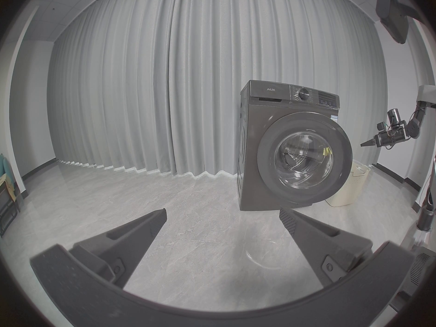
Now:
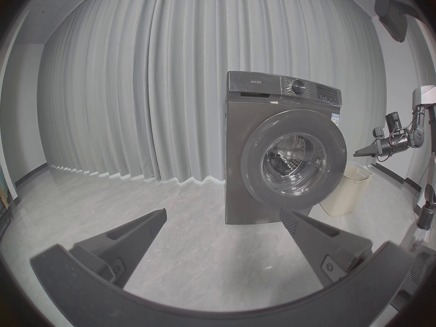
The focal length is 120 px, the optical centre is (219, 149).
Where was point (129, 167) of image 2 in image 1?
[146, 162]
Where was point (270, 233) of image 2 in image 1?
[278, 218]
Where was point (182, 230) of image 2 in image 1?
[201, 216]
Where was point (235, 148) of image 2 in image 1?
[253, 142]
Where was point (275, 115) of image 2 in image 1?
[285, 116]
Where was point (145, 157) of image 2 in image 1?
[162, 152]
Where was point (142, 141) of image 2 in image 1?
[161, 137]
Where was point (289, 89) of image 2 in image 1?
[296, 95]
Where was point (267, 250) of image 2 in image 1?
[277, 232]
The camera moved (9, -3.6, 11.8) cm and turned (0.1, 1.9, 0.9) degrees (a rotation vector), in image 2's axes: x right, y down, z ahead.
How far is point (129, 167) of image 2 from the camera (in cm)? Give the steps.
Match in image 1: (146, 162)
Lens distortion: too large to triangulate
Depth by eye ≈ 110.6 cm
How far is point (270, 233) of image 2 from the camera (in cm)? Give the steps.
Match in image 1: (278, 218)
Lens distortion: too large to triangulate
Depth by eye ≈ 61.2 cm
